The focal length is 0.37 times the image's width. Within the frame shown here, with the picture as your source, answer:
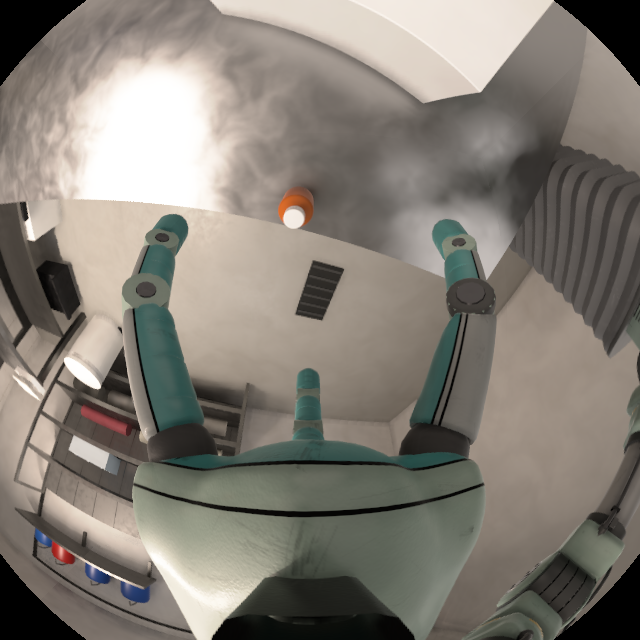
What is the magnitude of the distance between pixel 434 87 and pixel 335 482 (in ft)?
1.094

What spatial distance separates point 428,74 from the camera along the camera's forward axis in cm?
13.4

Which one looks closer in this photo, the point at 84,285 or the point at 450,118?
the point at 450,118

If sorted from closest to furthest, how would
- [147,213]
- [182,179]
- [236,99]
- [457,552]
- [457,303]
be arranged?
[457,552], [457,303], [236,99], [182,179], [147,213]

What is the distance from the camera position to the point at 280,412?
2.679 m

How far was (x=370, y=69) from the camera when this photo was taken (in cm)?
18.4

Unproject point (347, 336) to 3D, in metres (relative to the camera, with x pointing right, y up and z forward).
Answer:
(0.211, -0.127, 1.824)

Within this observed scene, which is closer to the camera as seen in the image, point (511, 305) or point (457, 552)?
point (457, 552)

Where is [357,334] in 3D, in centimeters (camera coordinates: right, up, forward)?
(28.7, -11.1, 181.3)

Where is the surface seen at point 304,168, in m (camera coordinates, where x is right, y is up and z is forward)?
(-0.022, 0.212, 0.288)

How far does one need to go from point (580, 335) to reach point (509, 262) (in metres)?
0.773

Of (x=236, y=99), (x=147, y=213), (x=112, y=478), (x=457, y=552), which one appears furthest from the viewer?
(x=112, y=478)

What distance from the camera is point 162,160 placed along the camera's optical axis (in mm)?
251

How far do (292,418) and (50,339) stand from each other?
375.0 cm

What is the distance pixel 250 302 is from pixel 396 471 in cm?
163.1

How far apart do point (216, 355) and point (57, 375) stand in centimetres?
192.9

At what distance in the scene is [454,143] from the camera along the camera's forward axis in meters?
0.248

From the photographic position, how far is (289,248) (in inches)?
52.23

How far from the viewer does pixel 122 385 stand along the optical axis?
1.815 metres

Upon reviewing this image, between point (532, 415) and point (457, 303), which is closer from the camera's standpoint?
point (457, 303)

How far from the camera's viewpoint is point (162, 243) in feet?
0.264

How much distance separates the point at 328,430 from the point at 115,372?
2.762 metres

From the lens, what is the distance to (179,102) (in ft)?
0.638
